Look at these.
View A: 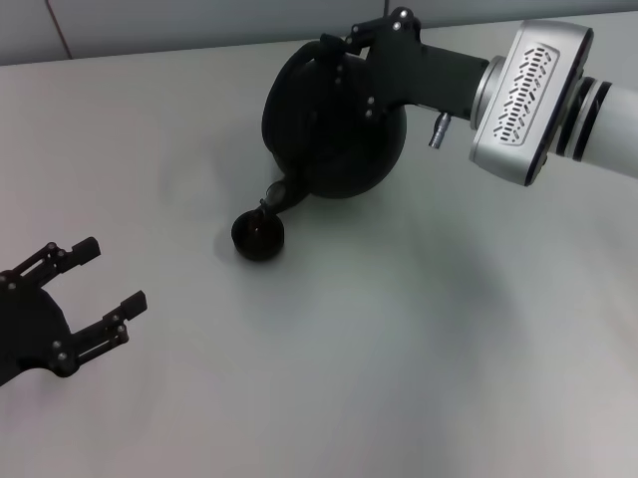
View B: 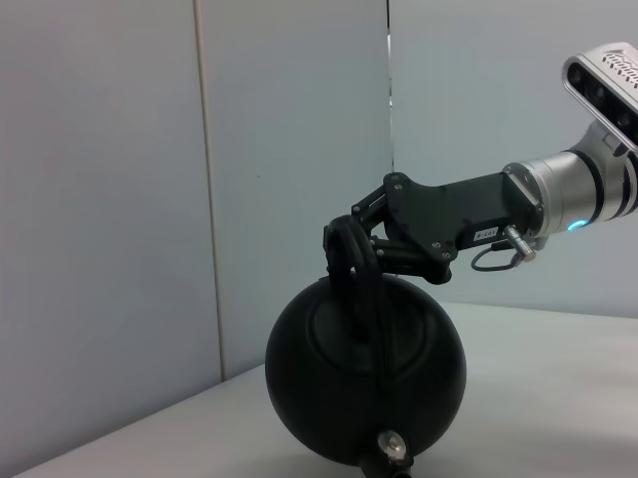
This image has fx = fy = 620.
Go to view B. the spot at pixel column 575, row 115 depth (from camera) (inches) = 32
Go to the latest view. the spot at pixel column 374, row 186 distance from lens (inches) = 36
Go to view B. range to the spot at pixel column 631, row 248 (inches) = 31
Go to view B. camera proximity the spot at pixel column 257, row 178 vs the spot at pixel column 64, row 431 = spot at pixel column 64, row 431
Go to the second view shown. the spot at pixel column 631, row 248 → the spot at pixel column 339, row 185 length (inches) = 15
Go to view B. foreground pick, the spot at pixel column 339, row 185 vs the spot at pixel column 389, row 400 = spot at pixel column 389, row 400
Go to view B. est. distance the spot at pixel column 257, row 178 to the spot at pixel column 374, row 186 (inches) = 10
